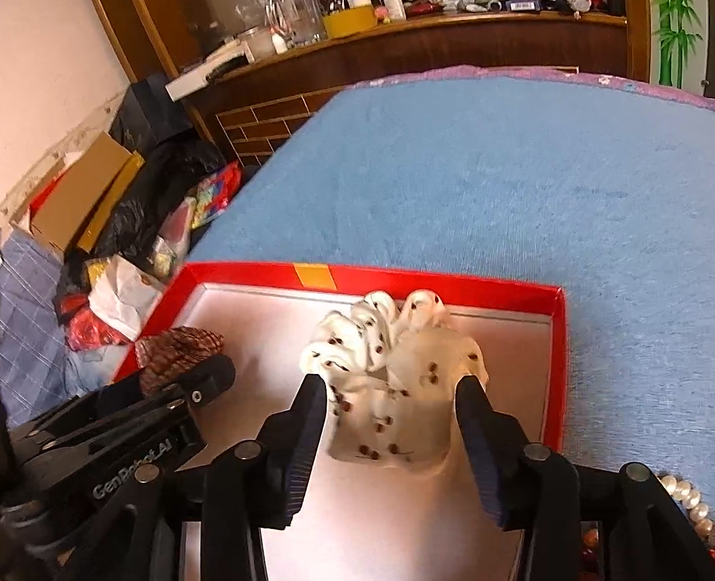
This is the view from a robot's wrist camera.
When the box at pixel (560, 355) and the plaid scrunchie at pixel (178, 350) are compared by camera distance, the farther is the plaid scrunchie.
The distance between the lens and the white cherry-print scrunchie at pixel (396, 371) is 139 millimeters.
The range from the camera to the wooden counter at pixel (425, 34) is 523 millimeters.
Measured from the camera, pixel (97, 254) is 735 millimeters away.
Weighing pixel (476, 248) against pixel (507, 380) for camera distance, the nearer is pixel (507, 380).
